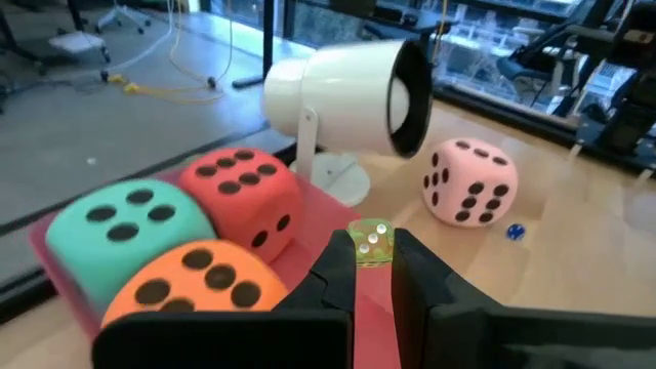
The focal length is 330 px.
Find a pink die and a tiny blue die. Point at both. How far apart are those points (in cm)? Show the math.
Pink die: pixel (469, 179), depth ≈ 34.2 cm
Tiny blue die: pixel (516, 231), depth ≈ 37.5 cm
Gap across the image ≈ 8.8 cm
Depth gap = 37.5 - 34.2 = 3.3 cm
Straight-line distance = √(gap across the image² + depth gap²) = √(8.8² + 3.3²) = 9.4 cm
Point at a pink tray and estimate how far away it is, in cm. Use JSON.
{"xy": [376, 352], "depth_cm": 24.5}
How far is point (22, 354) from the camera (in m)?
0.21
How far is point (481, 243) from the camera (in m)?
0.36
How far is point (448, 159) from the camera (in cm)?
35.7
